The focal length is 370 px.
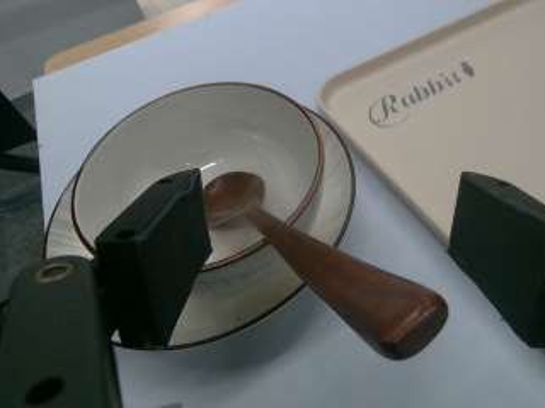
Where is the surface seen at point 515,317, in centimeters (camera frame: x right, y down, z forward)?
(5.6, 2.6, 8.0)

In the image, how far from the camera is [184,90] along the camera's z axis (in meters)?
0.207

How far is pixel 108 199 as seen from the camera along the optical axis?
0.194 m

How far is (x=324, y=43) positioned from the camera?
352mm

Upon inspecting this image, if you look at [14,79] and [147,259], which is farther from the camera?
[14,79]

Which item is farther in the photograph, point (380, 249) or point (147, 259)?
point (380, 249)

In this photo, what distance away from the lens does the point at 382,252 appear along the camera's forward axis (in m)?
0.204

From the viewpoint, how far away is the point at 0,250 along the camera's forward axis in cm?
124.5

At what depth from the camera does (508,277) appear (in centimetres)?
8.2

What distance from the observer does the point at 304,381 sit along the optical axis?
6.81 inches

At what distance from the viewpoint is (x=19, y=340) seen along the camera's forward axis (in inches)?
2.32

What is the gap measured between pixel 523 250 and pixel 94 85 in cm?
40.7

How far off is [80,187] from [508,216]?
6.85 inches

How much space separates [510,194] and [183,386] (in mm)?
169

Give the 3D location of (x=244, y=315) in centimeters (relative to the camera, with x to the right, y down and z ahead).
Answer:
(-1.2, 5.0, 16.6)

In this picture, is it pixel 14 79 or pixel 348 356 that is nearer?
pixel 348 356

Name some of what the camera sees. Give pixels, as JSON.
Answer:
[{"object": "spoon handle", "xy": [319, 272]}]

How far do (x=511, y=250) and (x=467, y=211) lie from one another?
0.018 metres
